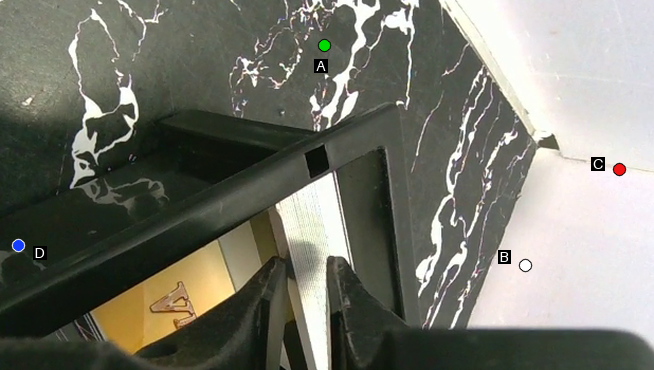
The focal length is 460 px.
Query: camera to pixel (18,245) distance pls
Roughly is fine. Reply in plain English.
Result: Pixel (18,245) sits about 121 millimeters away.
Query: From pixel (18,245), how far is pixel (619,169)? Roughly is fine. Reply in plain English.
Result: 452 millimeters or so.
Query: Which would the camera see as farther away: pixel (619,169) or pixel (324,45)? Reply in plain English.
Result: Pixel (619,169) is the farther one.
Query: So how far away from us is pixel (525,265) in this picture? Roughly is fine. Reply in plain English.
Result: That's 421 millimeters.
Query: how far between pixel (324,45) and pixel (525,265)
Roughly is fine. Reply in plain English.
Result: Looks like 312 millimeters.
